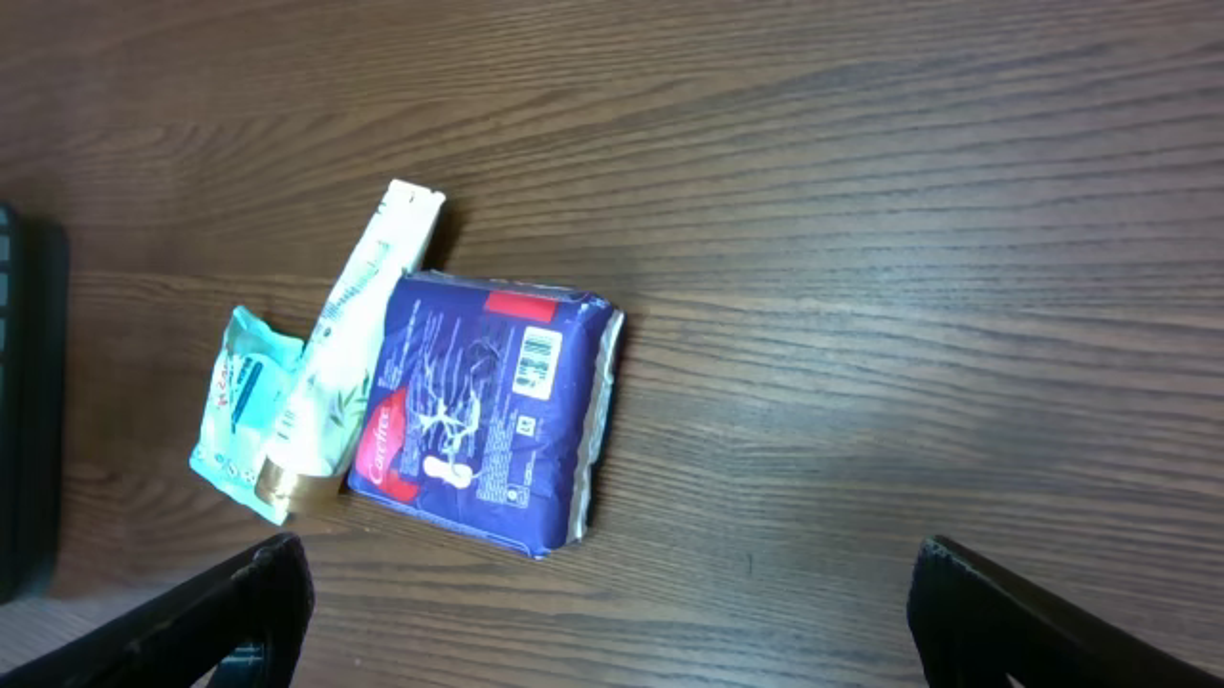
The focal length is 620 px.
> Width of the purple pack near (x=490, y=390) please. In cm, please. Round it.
about 12 centimeters
